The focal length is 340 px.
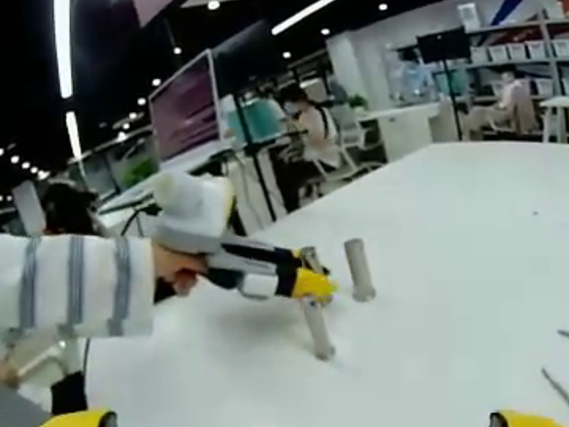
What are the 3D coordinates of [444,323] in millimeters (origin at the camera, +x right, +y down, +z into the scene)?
(143, 94, 262)

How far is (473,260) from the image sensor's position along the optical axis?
34.4 cm

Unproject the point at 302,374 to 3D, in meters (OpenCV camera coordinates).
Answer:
(0.015, 0.136, 0.261)

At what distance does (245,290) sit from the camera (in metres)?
0.312

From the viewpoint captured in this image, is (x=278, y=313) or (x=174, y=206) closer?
(x=174, y=206)

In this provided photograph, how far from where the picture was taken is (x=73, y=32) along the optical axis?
2.902 metres

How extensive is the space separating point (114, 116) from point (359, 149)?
3800 mm

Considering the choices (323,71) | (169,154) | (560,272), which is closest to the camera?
(560,272)

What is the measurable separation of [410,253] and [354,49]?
246.48 inches

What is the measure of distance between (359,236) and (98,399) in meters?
0.429

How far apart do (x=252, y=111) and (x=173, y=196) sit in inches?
70.94

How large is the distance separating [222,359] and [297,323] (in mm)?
88

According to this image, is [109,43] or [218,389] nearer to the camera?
[218,389]

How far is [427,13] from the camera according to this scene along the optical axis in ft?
15.027

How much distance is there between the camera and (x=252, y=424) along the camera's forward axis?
0.219 meters

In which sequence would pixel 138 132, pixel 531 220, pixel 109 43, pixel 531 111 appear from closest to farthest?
1. pixel 531 220
2. pixel 531 111
3. pixel 109 43
4. pixel 138 132

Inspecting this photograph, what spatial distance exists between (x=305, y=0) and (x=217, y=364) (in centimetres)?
549.6

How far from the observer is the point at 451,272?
13.20 inches

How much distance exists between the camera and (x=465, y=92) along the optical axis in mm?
3783

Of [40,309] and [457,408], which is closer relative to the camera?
[457,408]

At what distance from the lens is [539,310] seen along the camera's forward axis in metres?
0.226

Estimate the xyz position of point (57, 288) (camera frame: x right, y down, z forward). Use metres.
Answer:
(-0.206, 0.059, 0.247)

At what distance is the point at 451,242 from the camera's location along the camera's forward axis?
40.1cm
